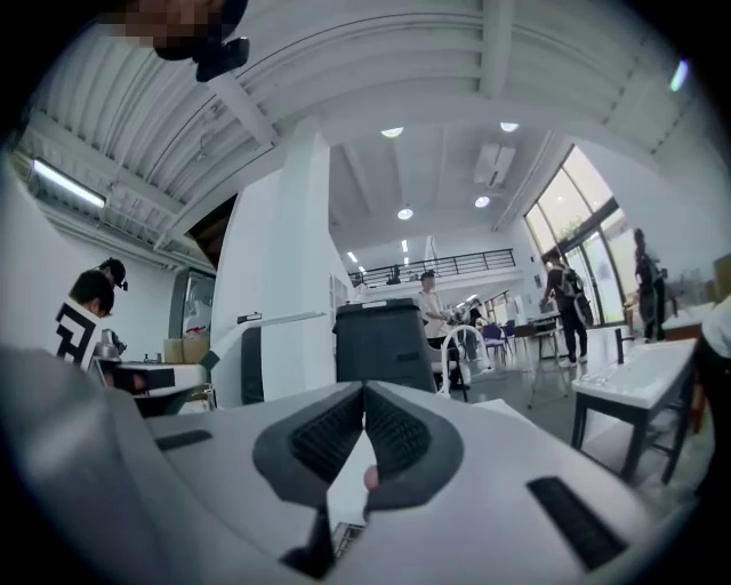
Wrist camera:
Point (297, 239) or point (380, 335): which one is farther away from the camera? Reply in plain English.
Of the pair point (297, 239) and point (380, 335), the one farther out is point (380, 335).
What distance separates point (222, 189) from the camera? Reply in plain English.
The camera sees point (222, 189) at a depth of 1.26 metres.
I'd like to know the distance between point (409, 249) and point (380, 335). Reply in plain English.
Taking depth into account, point (409, 249) and point (380, 335) are 5.80 metres apart.
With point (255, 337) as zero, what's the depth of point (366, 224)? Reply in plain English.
The difference in camera distance, point (366, 224) minus point (255, 337), is 4.97 metres.
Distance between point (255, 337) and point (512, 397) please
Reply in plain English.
The distance separating point (255, 337) and point (512, 397) is roughly 2.57 metres.
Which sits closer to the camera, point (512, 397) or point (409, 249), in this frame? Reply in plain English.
Between point (512, 397) and point (409, 249), the one that comes first in depth is point (512, 397).
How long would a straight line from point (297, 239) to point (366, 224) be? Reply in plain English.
The distance from point (297, 239) to point (366, 224) is 5.79 metres.
